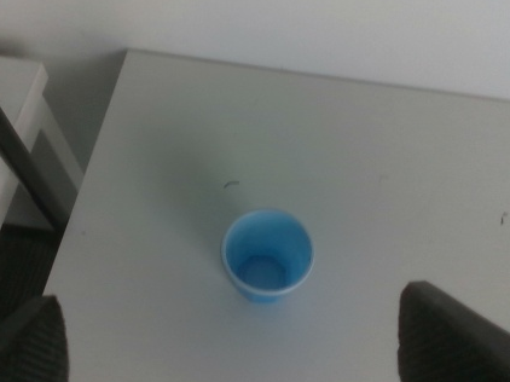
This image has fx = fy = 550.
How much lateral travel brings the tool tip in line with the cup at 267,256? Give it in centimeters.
I'd say 4.1 centimeters to the right.
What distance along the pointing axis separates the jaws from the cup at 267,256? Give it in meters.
About 0.352 meters along the axis.
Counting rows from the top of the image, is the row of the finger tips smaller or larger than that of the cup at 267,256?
The row number is larger for the finger tips.
